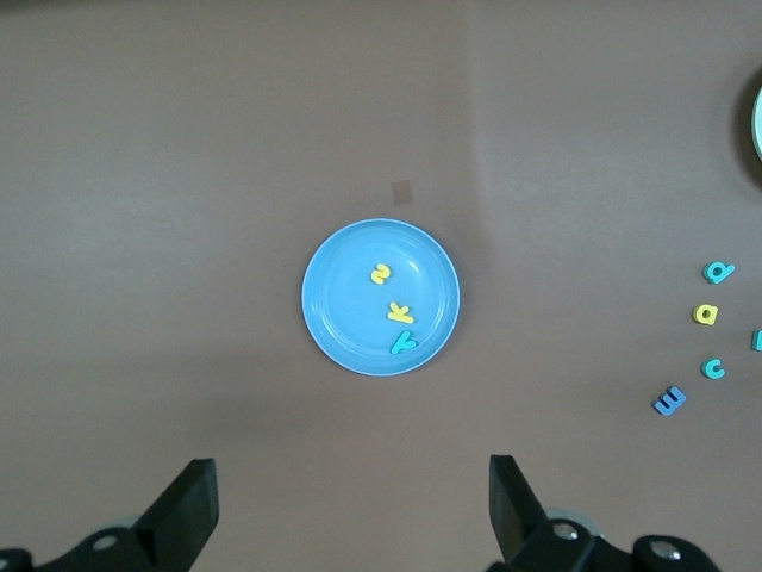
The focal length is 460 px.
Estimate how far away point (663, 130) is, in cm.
57.6
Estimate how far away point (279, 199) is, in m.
0.598
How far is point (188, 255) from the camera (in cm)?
60.6
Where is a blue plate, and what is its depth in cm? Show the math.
Position in the image: (379, 262)
Edge pixels: (381, 219), (381, 375)
Span in the image = 375 - 219 = 156 px
Physical span ≈ 19.7 cm
Distance = focal length · physical span / span in the image = 460 · 19.7 / 156 = 58.1 cm
